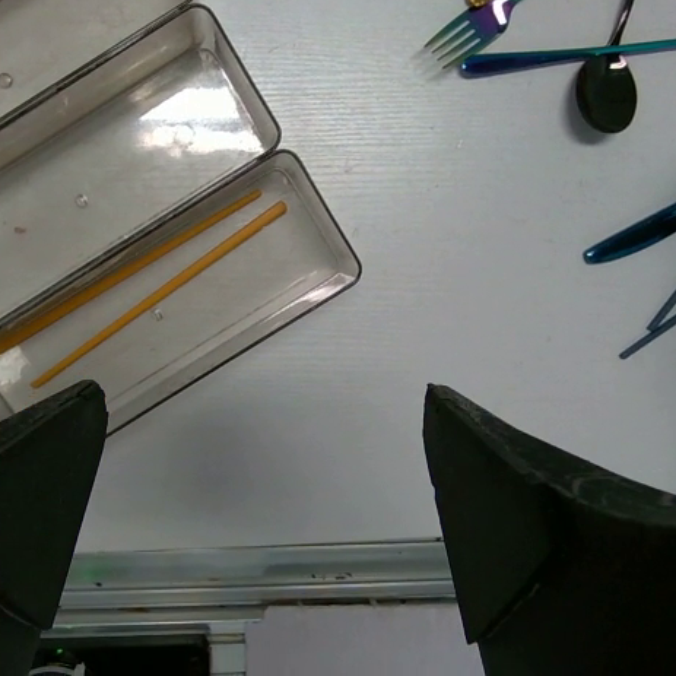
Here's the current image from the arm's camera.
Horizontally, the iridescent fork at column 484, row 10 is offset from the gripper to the right.
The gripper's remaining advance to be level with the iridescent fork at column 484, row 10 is 11 in.
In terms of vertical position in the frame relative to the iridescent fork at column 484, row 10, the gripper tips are further down.
